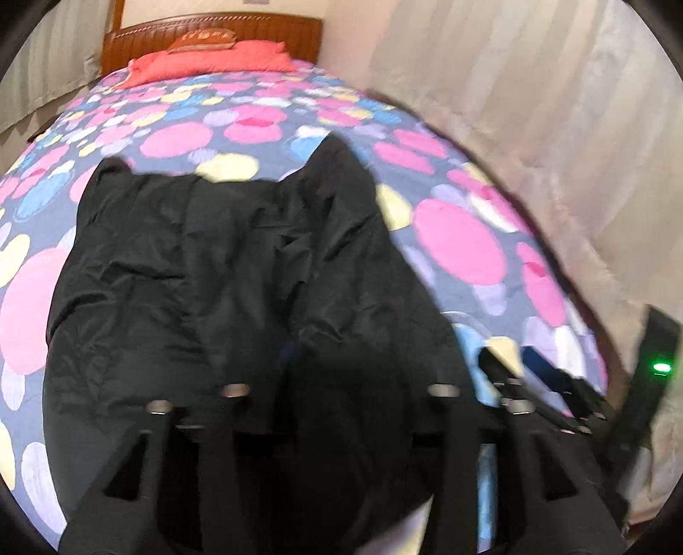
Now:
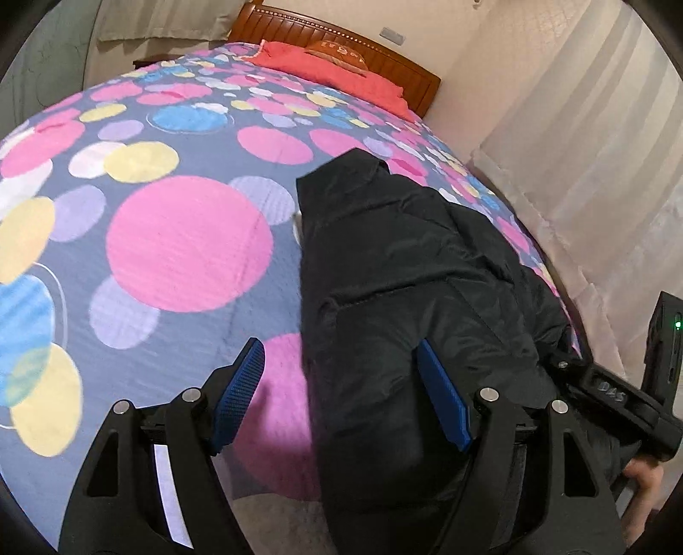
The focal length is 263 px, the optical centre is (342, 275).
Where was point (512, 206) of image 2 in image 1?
[417, 113]
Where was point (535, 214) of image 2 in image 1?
[442, 113]
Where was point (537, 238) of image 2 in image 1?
[453, 137]
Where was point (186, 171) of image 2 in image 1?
[32, 253]
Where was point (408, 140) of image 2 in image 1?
[278, 91]
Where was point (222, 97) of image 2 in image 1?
[74, 150]
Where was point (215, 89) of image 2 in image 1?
[72, 143]
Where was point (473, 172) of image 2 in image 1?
[368, 94]
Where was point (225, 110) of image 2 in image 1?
[72, 165]
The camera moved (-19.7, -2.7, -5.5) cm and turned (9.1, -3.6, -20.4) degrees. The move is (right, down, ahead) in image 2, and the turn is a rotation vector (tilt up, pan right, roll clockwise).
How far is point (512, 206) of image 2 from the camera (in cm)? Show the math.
Same point in image 1: (417, 113)
Lens distortion: too large to triangulate
Depth ≈ 79.2 cm
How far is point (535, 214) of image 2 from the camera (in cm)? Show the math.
Same point in image 1: (442, 113)
Lens distortion: too large to triangulate
Depth ≈ 68.6 cm
